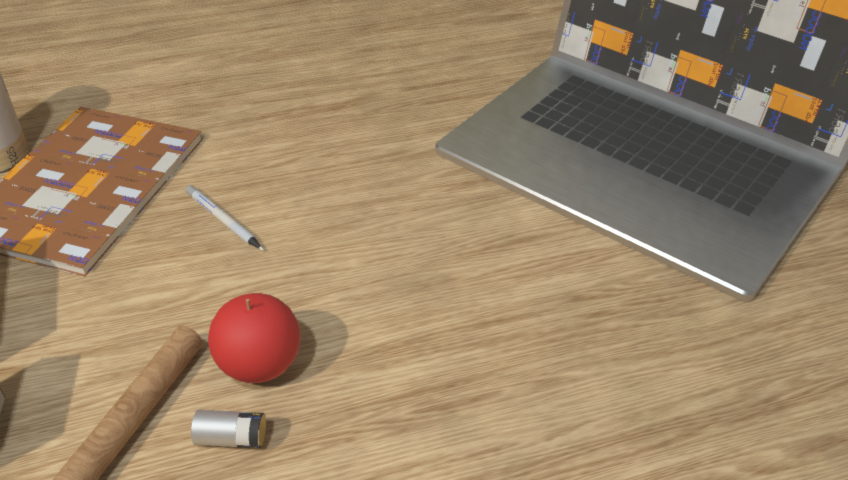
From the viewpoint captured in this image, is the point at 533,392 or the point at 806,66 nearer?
the point at 533,392

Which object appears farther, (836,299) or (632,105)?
(632,105)

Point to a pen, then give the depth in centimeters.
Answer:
(223, 216), 82.8 centimeters

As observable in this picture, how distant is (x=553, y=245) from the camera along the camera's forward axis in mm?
815

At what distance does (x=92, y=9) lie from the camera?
114.8 cm

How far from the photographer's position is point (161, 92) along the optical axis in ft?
3.288

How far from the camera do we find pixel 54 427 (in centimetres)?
66.0

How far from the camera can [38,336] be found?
0.727 meters

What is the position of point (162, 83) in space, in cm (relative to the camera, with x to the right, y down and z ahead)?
(-30.8, -18.4, 101.6)

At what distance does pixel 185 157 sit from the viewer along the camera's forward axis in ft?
2.983

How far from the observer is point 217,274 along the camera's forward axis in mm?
783

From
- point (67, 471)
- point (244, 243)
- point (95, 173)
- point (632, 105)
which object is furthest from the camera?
point (632, 105)

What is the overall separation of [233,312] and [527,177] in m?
0.348

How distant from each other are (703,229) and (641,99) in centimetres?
22.1

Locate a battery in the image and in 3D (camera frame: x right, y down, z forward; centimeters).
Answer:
(228, 428), at (-14.3, 13.8, 63.2)

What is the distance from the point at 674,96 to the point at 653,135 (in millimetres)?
76

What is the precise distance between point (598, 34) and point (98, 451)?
69.9cm

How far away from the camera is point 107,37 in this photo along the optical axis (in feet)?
3.590

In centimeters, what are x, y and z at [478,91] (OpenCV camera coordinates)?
(6.4, -17.4, 100.9)
